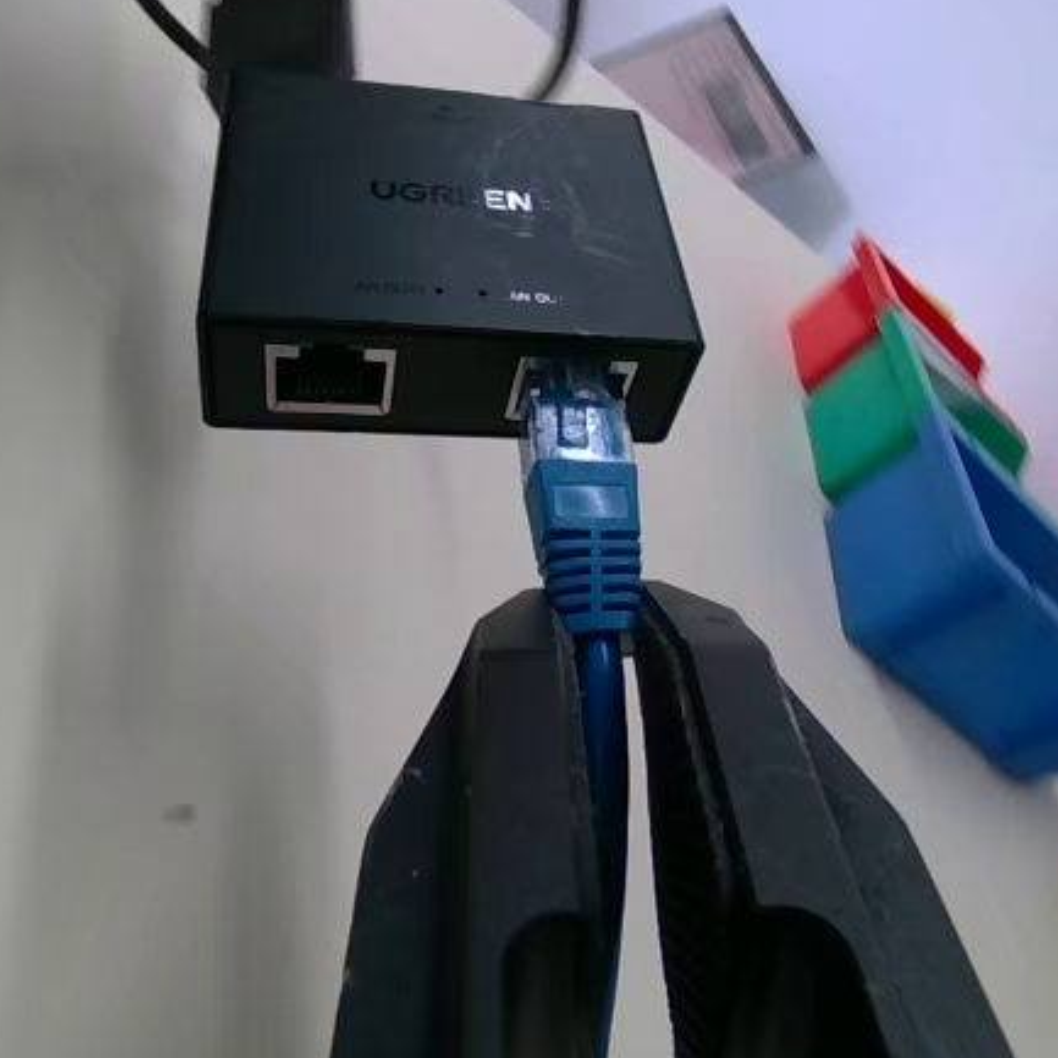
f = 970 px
> Is the small black box more than 3 cm in width?
yep
> Can you tell how far the small black box is from the camera? No need to be exact.
about 12 cm
